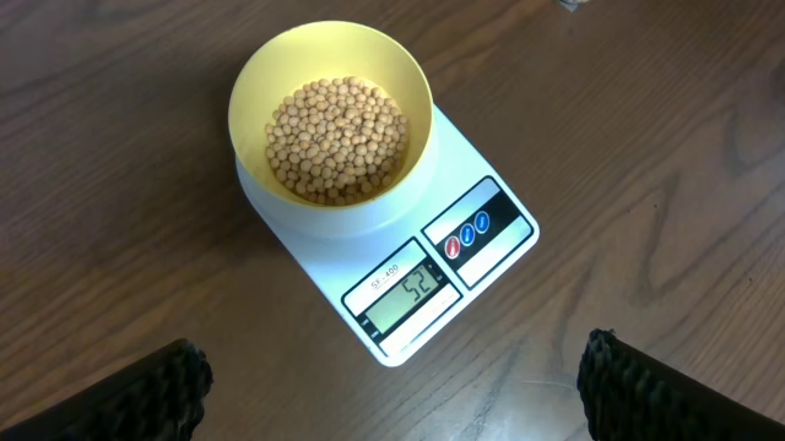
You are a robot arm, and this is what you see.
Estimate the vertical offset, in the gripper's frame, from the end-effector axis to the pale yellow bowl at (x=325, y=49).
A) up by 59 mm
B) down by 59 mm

A) up by 59 mm

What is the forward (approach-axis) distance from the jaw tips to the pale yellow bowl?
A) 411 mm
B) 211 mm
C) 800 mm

B) 211 mm

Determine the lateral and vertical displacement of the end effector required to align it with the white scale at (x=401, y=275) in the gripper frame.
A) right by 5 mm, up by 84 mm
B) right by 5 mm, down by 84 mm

B) right by 5 mm, down by 84 mm

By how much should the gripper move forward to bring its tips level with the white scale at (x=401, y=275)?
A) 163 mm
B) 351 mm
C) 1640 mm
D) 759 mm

A) 163 mm

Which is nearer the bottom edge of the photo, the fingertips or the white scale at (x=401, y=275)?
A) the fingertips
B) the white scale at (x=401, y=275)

A) the fingertips

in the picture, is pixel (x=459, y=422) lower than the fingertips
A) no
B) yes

B) yes

